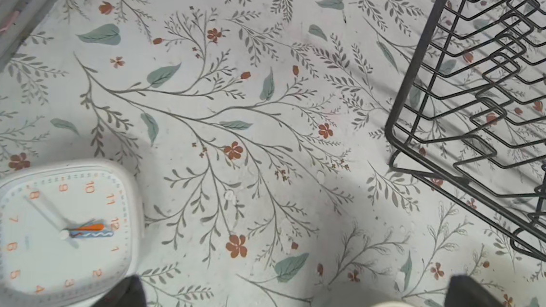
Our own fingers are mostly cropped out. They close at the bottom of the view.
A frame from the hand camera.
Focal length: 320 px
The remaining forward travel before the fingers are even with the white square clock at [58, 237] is 9 cm.
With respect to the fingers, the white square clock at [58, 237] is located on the left.
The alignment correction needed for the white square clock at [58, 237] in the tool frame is 16 cm left and 8 cm down.
